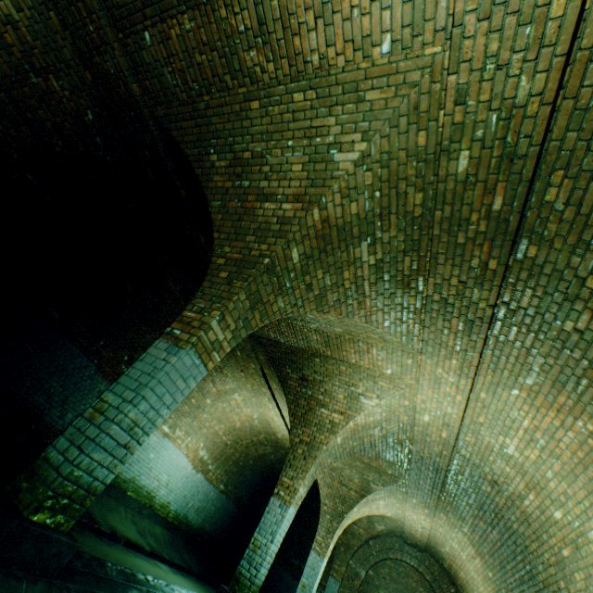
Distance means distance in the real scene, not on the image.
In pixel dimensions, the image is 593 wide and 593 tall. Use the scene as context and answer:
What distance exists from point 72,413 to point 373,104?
855cm

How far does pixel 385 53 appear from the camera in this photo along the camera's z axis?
2.79 meters

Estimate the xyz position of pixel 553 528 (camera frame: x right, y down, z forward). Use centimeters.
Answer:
(408, 368, 470)

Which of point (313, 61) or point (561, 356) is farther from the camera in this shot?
point (561, 356)

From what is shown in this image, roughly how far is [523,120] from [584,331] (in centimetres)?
231

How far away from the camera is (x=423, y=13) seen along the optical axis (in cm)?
251

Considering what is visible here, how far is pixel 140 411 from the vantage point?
270 cm

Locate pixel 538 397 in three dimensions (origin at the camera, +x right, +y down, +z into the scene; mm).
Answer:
(3355, 1392, 4105)

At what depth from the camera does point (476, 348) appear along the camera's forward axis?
432 centimetres

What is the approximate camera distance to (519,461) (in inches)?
198

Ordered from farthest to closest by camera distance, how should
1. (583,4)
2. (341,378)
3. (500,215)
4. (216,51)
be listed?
(341,378), (216,51), (500,215), (583,4)

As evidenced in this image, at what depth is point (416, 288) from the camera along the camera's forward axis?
4262 millimetres

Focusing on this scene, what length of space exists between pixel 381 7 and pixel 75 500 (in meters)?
4.85

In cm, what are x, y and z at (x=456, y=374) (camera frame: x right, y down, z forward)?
(262, 128, 486)

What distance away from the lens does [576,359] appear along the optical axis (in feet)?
11.2

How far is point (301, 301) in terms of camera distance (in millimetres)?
4164

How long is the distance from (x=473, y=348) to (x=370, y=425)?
11.4 ft

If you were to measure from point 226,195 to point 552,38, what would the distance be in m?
3.52

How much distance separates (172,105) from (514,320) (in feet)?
18.3

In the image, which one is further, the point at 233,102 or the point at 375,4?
the point at 233,102

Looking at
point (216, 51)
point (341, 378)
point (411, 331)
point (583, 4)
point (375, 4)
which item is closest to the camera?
point (583, 4)

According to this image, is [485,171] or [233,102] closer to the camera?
[485,171]

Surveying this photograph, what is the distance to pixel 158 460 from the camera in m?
9.33
